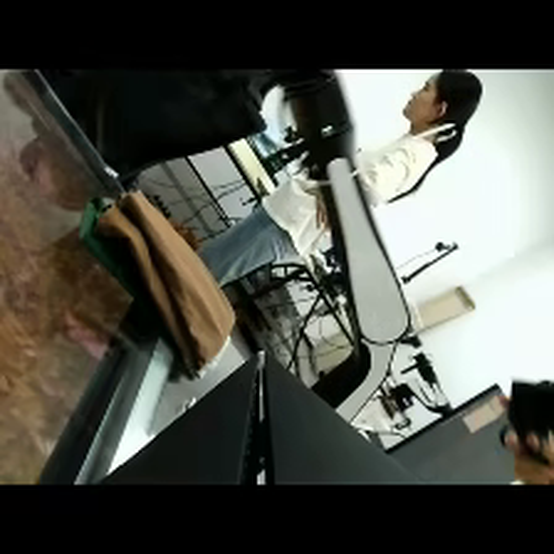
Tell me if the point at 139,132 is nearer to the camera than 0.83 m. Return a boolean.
False
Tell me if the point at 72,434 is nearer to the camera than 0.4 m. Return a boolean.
False
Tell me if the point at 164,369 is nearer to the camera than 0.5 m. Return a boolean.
False
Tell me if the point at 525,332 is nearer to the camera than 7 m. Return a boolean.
True
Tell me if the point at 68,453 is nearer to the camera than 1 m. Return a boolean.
True
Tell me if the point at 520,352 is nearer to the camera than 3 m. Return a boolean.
False
